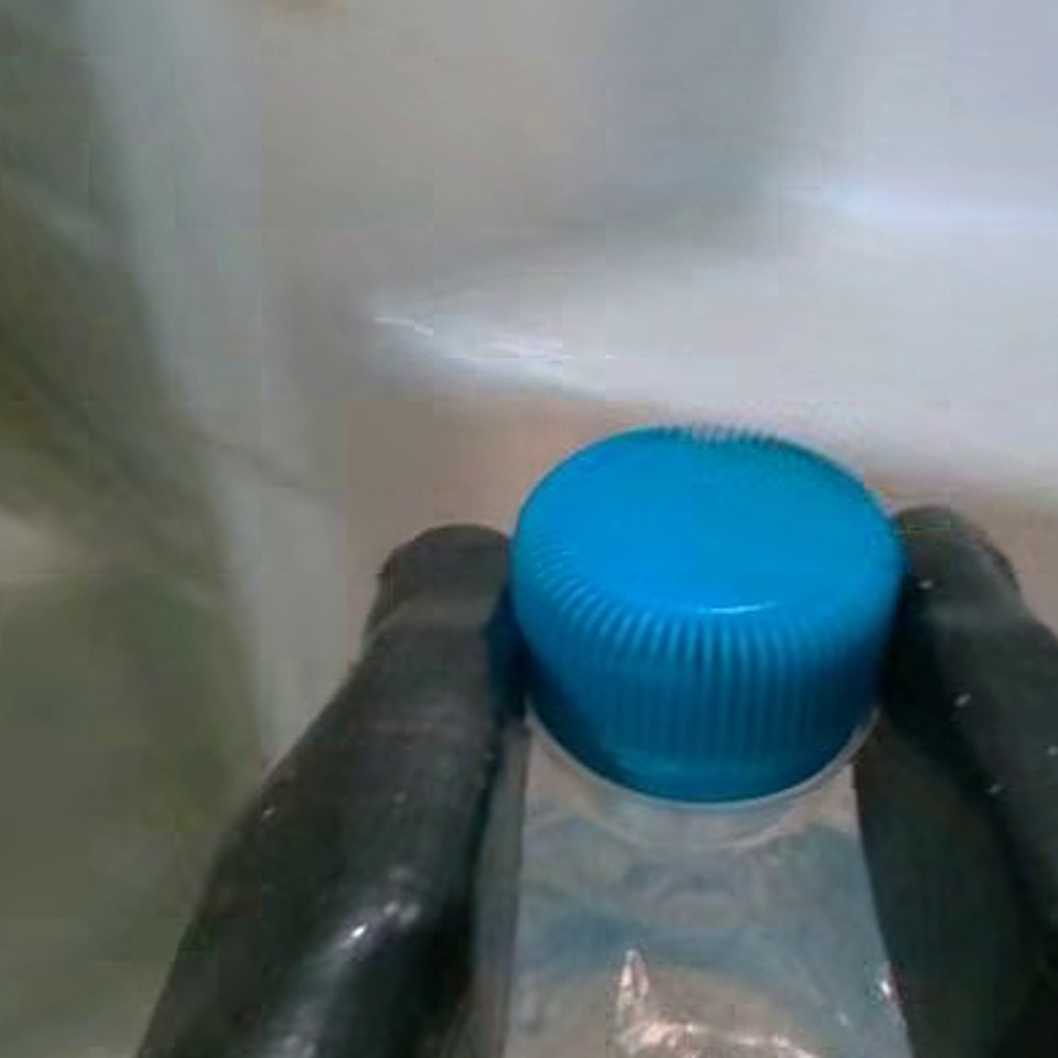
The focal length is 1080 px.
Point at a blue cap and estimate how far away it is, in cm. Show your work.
Location: (706, 604)
Edge pixels: (512, 608), (888, 625)
Size in the image = √((888 - 512)² + (625 - 608)²) = 376 px
True size ≈ 2.8 cm
Depth = focal length · true size / size in the image = 1080 · 2.8 / 376 = 8.0 cm
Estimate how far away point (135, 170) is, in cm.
30.7
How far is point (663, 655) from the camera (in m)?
0.075
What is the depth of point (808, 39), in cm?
18.1
